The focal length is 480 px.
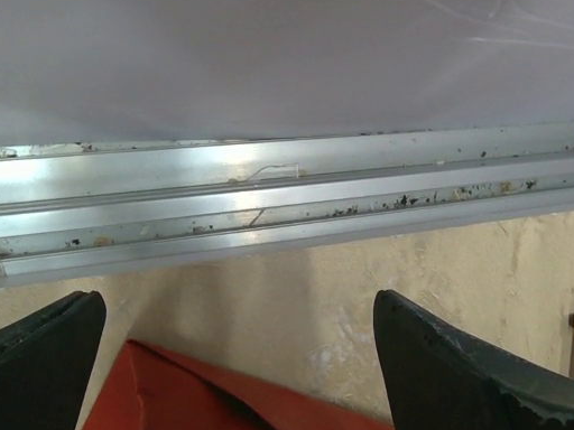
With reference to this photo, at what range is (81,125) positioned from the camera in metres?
0.20

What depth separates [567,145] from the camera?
12.91 inches

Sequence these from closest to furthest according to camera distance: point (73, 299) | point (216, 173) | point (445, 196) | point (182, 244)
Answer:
point (73, 299)
point (182, 244)
point (216, 173)
point (445, 196)

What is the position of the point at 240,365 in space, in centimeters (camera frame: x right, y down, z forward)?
(-2.1, 6.8, 21.6)

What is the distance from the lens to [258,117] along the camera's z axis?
0.22m

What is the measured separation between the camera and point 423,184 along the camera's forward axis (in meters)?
0.26

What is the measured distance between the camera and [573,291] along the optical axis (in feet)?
0.94

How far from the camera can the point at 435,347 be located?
0.327 feet

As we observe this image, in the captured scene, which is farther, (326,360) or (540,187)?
(540,187)

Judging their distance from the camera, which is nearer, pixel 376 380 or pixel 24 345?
pixel 24 345

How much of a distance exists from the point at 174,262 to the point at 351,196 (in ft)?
0.32

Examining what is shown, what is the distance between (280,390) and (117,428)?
0.07 m

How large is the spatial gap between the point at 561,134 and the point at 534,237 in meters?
0.10

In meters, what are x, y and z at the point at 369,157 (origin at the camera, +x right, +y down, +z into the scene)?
(0.046, -0.032, 0.275)

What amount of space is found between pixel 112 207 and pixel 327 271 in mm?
101

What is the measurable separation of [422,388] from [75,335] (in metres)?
0.09

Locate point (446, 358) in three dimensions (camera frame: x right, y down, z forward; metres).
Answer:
(0.030, 0.028, 0.094)

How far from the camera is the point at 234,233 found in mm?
225

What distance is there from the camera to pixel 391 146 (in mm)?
280

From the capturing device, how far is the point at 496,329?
270 millimetres

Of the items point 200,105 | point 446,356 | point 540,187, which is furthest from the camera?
point 540,187

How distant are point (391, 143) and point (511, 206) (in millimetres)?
76

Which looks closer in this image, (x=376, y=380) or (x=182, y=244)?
(x=182, y=244)
